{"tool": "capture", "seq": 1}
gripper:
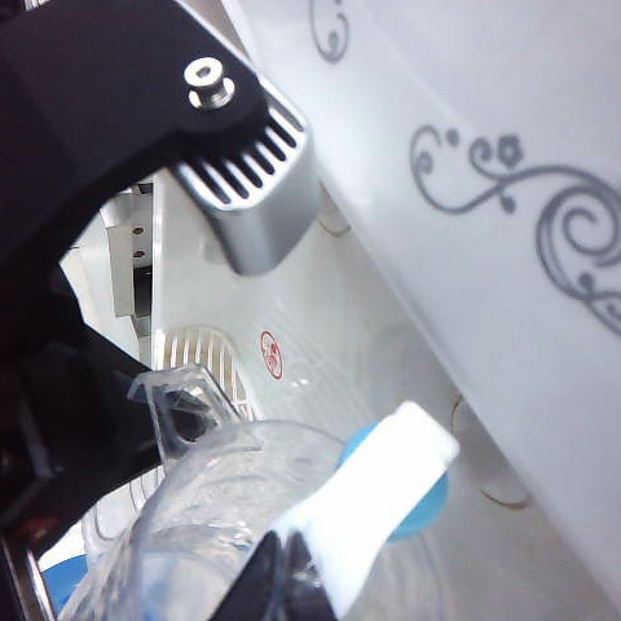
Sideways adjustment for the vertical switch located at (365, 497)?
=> Right by 0.014 meters.
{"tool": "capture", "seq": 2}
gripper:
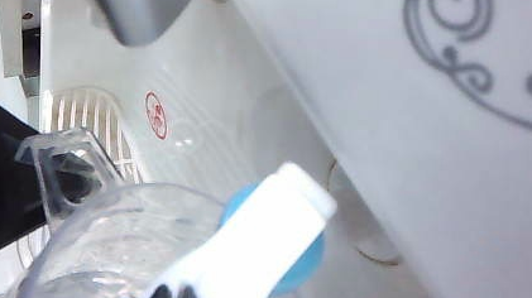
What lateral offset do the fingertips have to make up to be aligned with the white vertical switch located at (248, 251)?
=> Right by 0.013 meters.
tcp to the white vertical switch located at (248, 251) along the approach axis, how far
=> 0.009 meters.
